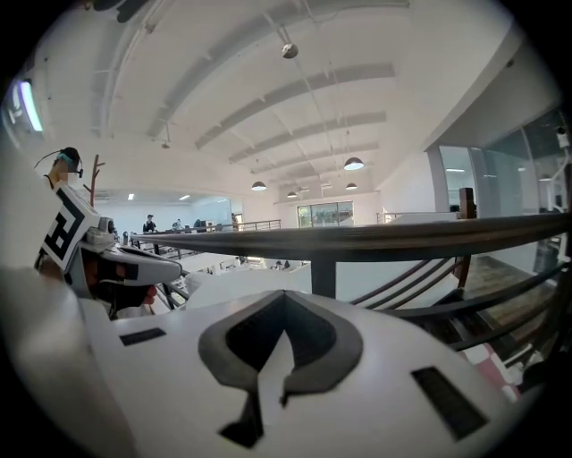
point (365, 213) to point (283, 128) depth separation: 1.67 m
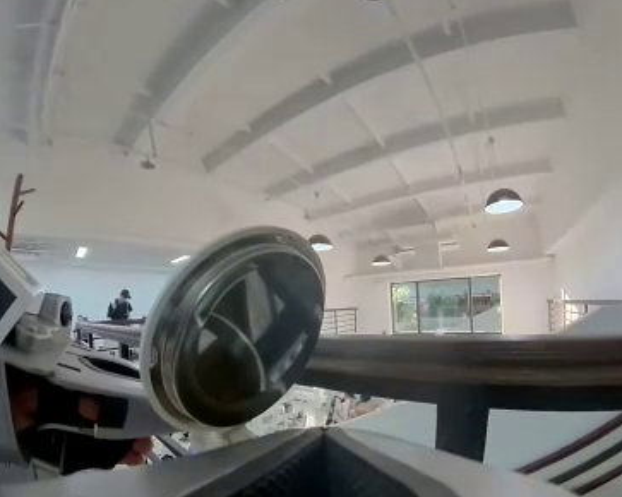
point (239, 175) to point (204, 273) depth separation: 5.01 m
